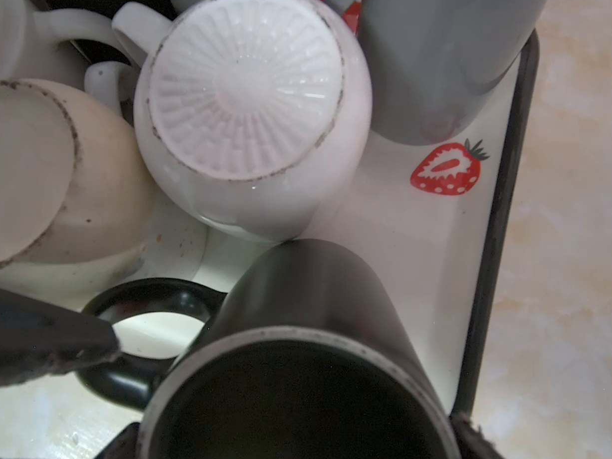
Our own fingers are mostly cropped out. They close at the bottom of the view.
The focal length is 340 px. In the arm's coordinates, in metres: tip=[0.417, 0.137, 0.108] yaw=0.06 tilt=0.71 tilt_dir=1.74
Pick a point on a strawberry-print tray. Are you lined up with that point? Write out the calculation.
Strawberry-print tray: pixel (470, 251)
Where the gripper would land if it went straight down: (306, 386)
Error right in the picture ≈ 0.094 m
Error up in the picture ≈ 0.067 m
Picture right, in the arm's axes = (cos(yaw), sin(yaw)) = (cos(0.06), sin(0.06)) = (0.998, 0.060)
Picture up, in the arm's axes = (-sin(yaw), cos(yaw)) = (-0.060, 0.998)
Move = error right · picture right + error up · picture up = 0.094 · (0.998, 0.060) + 0.067 · (-0.060, 0.998) = (0.090, 0.073) m
New position = tip + move = (0.417, 0.137) + (0.090, 0.073) = (0.507, 0.210) m
Distance to move = √(0.090² + 0.073²) = 0.116 m
Lined up (within 0.02 m)? 0.116 ≥ 0.02, so no
